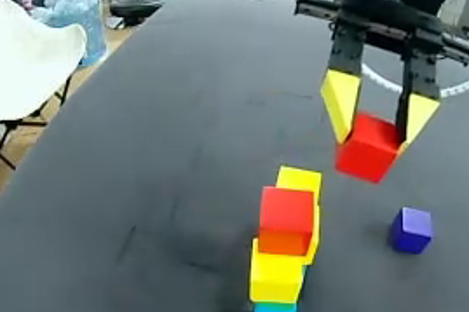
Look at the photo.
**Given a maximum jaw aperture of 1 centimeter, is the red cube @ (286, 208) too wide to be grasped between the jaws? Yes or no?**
yes

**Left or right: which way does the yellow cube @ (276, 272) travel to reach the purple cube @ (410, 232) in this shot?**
right

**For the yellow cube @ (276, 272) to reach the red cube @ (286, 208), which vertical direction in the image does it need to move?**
up

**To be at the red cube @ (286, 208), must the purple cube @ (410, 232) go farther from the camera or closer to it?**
closer

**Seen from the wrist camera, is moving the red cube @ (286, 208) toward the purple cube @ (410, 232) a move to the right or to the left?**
right

